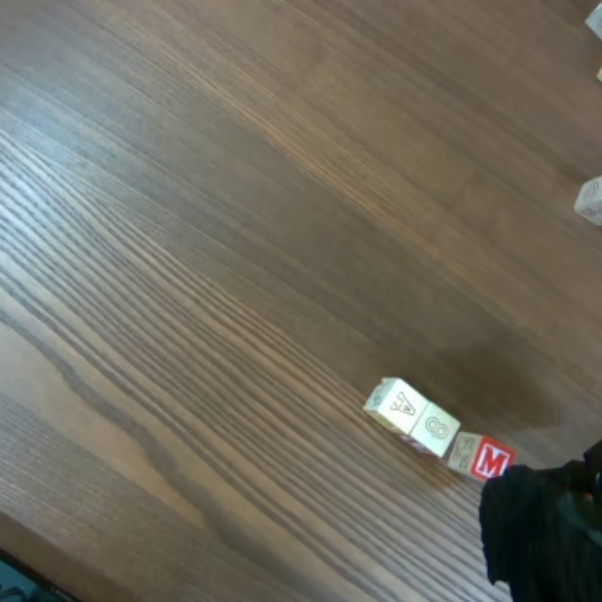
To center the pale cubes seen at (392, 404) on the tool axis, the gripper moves 11.5 centimeters right and 16.6 centimeters down.
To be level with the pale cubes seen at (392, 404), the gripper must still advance 25.0 centimeters.
